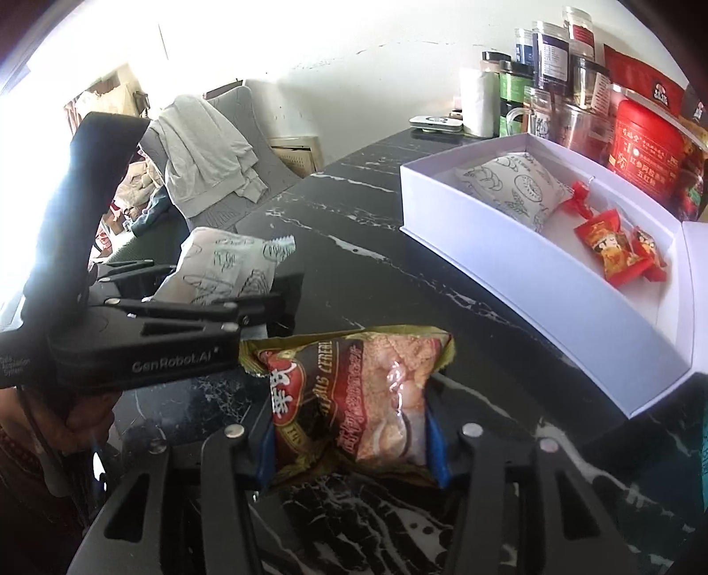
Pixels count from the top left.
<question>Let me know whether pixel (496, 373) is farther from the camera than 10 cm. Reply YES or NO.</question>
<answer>YES.</answer>
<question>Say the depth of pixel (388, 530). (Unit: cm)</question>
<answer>9.5 cm.</answer>
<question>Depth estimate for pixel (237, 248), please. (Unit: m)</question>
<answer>0.162 m.</answer>
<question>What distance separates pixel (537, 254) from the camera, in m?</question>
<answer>0.122 m.</answer>
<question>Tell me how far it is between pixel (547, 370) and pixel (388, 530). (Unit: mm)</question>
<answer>125 mm.</answer>
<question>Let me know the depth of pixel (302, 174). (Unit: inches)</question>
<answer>39.0 in.</answer>
